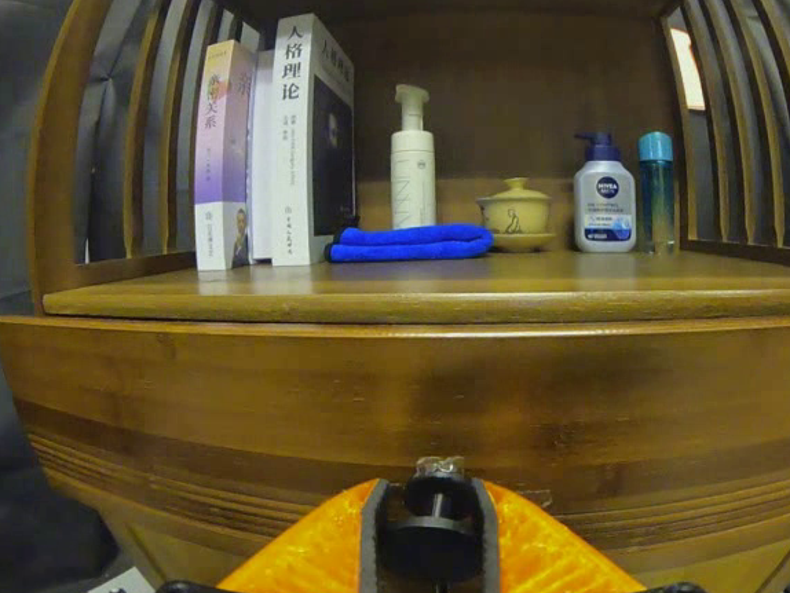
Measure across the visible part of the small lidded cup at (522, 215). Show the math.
Physical size: about 7.0 cm
Edges: (482, 222), (550, 211)
Size in pixels = sqrt((550 - 482)^2 + (222 - 211)^2) = 69 px
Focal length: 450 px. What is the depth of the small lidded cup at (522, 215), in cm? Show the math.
Depth = focal length * physical size / size in pixels = 450 * 7.0 / 69 = 45.7 cm
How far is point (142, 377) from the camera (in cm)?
18.3
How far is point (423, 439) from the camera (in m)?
0.172
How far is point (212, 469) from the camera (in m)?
0.185
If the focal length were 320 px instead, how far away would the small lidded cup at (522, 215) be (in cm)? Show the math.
Depth = focal length * physical size / size in pixels = 320 * 7.0 / 69 = 32.5 cm
